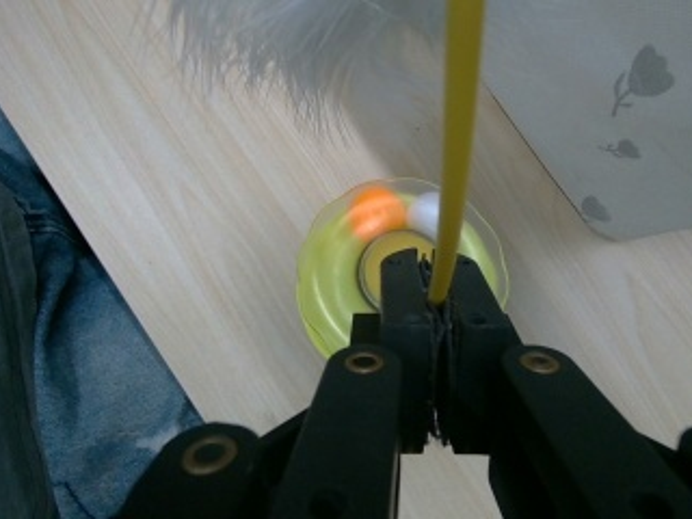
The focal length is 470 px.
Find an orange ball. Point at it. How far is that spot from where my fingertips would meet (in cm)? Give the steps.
Where the fingertips would meet: at (421, 295), depth ≈ 11.2 cm
Orange ball: at (377, 213), depth ≈ 17.1 cm
Ahead = object depth − fingertip depth = 17.1 − 11.2 = 5.9 cm
Right of the fingertips ≈ -1.1 cm
Down from the fingertips ≈ -2.6 cm
Total distance = √(ahead² + right² + down²) = √(5.9² + (-1.1)² + (-2.6)²) = 6.5 cm
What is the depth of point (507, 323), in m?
0.082
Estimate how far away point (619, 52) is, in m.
0.180
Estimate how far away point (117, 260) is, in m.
0.279
